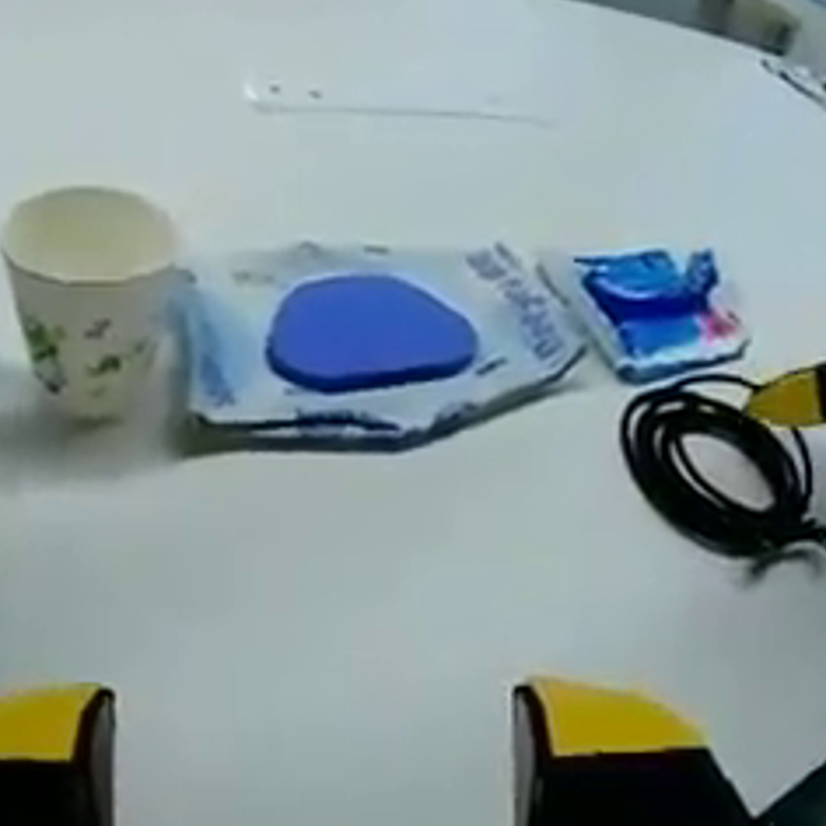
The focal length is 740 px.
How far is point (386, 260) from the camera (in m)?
0.404
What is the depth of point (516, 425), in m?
0.345
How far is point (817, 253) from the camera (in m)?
0.587
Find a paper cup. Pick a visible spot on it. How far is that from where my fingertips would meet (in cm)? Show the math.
Where the fingertips would meet: at (302, 654), depth ≈ 12.4 cm
Paper cup: at (89, 250), depth ≈ 27.8 cm
Forward = object depth - fingertip depth = 27.8 - 12.4 = 15.4 cm
Right of the fingertips ≈ -8.6 cm
Down from the fingertips ≈ -9.7 cm
Total distance = √(forward² + right² + down²) = √(15.4² + (-8.6)² + (-9.7)²) = 20.1 cm
